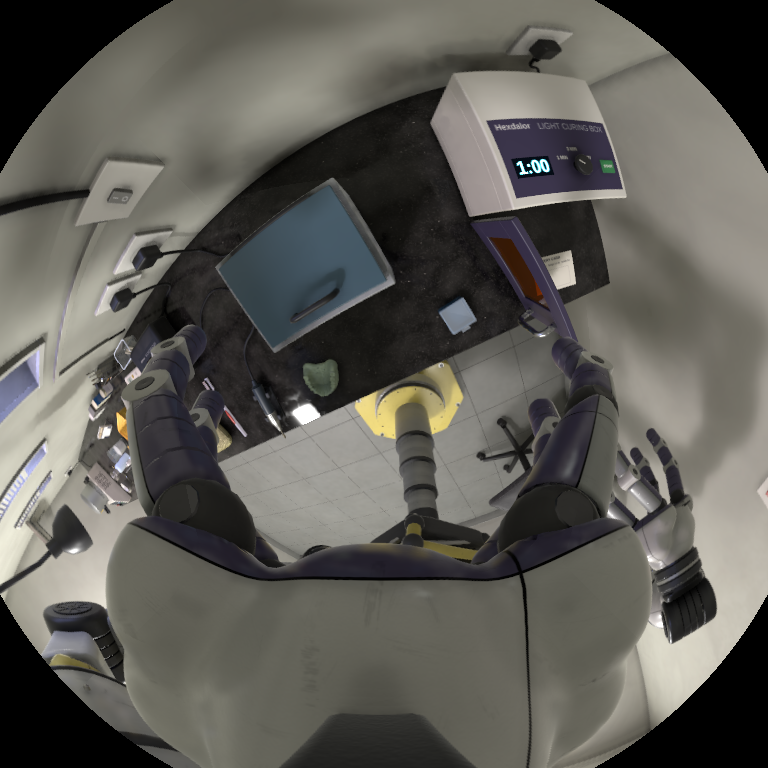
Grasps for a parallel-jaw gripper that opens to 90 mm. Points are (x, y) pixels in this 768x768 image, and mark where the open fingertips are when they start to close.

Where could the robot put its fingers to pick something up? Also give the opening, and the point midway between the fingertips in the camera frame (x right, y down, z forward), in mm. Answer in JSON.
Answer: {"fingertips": [[300, 367], [341, 384]], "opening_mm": 90, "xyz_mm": [-125, -16, 512]}

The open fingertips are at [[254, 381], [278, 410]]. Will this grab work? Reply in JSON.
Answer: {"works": false, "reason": "finger_hits_object"}

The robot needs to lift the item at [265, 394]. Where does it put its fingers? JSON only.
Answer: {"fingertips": [[251, 399], [282, 393]]}

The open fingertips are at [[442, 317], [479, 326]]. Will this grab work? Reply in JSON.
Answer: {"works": false, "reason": "finger_hits_object"}

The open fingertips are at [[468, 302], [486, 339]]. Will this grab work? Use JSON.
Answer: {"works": false, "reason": "finger_hits_object"}

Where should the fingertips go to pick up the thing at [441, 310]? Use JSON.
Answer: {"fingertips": [[440, 324], [472, 303]]}

